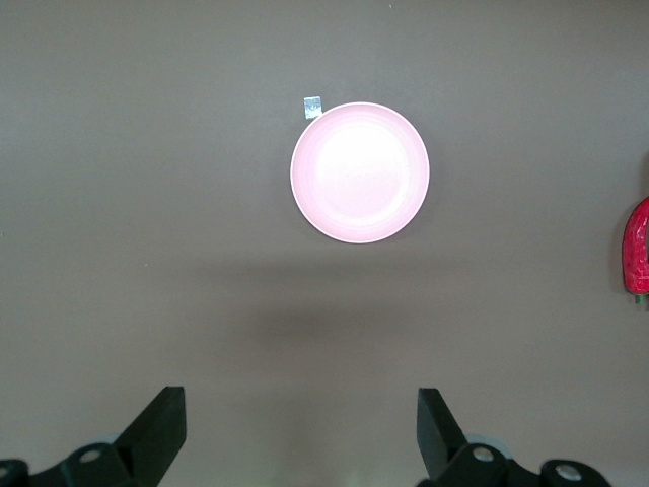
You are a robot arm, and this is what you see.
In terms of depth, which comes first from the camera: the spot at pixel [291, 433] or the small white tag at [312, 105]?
the small white tag at [312, 105]

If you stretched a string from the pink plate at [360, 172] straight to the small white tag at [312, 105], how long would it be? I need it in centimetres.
about 11.9 cm

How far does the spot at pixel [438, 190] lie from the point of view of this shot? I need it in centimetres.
about 58.7 cm

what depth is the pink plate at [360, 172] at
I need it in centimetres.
about 57.6 cm

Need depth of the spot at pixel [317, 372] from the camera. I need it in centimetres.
about 63.9 cm

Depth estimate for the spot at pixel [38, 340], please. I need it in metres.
about 0.628 m

